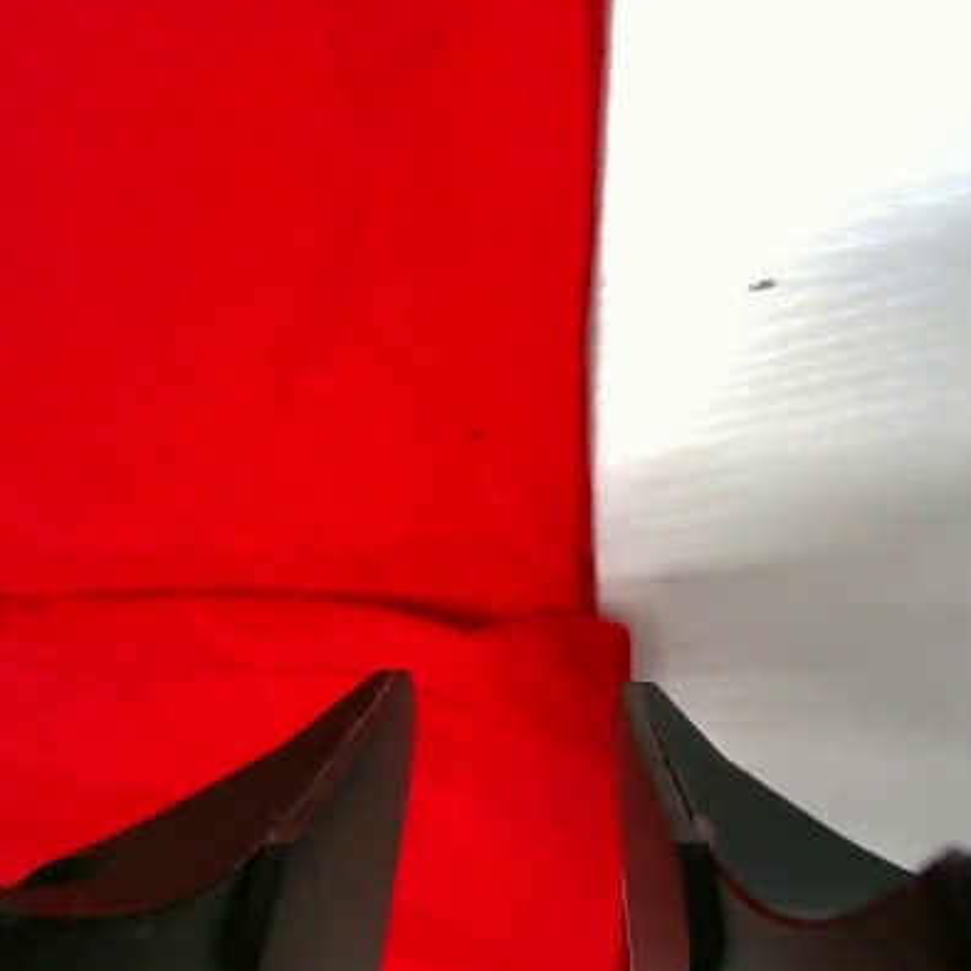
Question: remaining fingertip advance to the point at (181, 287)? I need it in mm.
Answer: 96

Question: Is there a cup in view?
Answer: No, there isn't.

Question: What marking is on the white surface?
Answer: There is a small dark speck on it.

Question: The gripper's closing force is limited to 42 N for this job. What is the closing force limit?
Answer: The closing force limit is 42 N.

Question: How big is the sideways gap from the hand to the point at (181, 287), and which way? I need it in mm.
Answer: left by 72

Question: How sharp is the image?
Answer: The image is rather soft and blurry.

